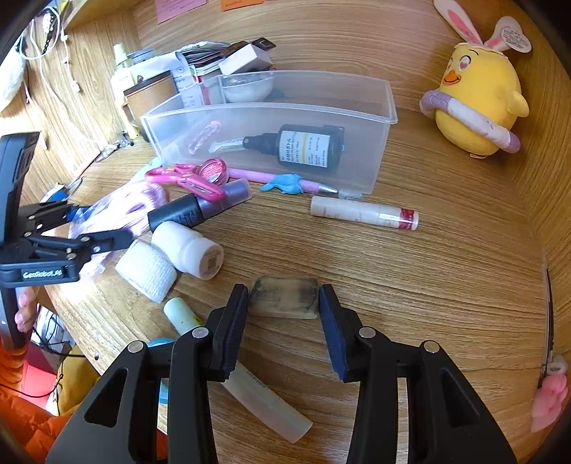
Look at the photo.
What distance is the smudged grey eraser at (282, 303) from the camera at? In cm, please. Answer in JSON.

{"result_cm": 11.6}

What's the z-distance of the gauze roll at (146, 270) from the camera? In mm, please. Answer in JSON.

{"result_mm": 115}

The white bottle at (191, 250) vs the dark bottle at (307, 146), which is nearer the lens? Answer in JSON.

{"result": "white bottle"}

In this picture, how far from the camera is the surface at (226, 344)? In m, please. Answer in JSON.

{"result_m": 0.072}

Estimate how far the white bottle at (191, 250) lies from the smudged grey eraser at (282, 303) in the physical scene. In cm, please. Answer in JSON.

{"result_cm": 6.3}

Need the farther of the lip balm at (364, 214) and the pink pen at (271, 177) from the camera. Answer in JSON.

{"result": "pink pen"}

